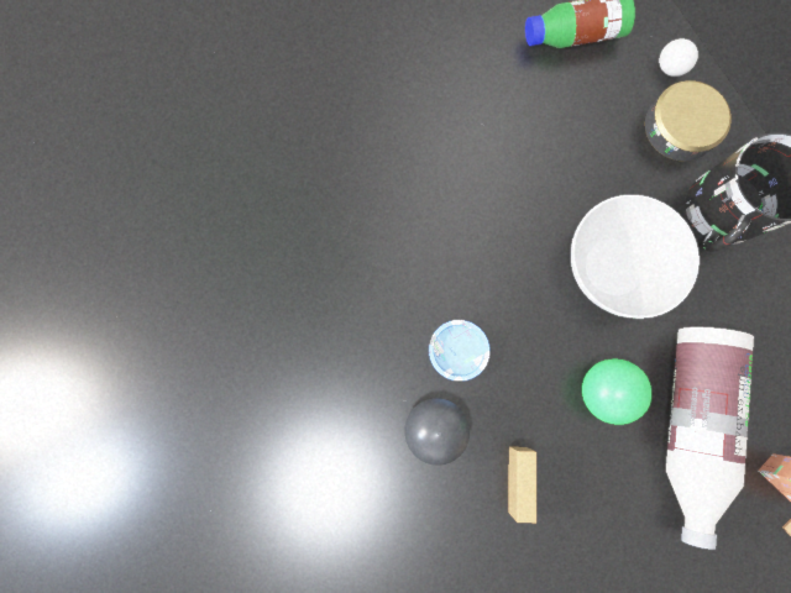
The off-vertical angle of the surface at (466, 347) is 90°.
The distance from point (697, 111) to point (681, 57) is 6.6 cm.
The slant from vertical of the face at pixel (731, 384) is 88°.
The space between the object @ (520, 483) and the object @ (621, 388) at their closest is 7.3 cm.
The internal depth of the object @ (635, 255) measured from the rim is 5.7 cm.
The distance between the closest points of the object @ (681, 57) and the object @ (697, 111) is 1.5 cm.
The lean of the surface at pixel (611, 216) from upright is 30°.
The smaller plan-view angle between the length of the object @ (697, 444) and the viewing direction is 10°.
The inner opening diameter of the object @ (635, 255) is 12.5 cm.
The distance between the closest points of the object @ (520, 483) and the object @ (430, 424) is 4.8 cm.
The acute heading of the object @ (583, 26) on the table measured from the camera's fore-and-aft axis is 80°.
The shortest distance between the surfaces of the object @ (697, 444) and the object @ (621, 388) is 2.8 cm.
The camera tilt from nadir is 9°.
